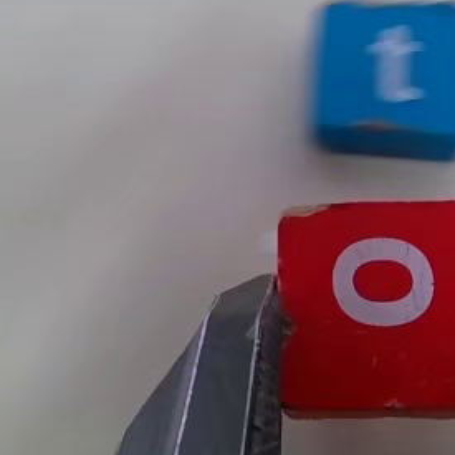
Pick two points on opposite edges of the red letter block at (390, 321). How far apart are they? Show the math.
Physical span ≈ 3.3 cm
Endpoints: (387, 203), (393, 415)
Span in pixels = √((393 - 387)² + (415 - 203)²) = 212 px
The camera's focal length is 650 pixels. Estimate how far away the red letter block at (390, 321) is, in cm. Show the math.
Depth = focal length · physical span / span in pixels = 650 · 3.3 / 212 = 10.1 cm
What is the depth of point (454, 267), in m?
0.10
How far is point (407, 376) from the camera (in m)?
0.09
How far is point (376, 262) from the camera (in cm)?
9.9
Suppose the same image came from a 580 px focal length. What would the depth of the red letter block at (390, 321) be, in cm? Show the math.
Depth = focal length · physical span / span in pixels = 580 · 3.3 / 212 = 9.0 cm
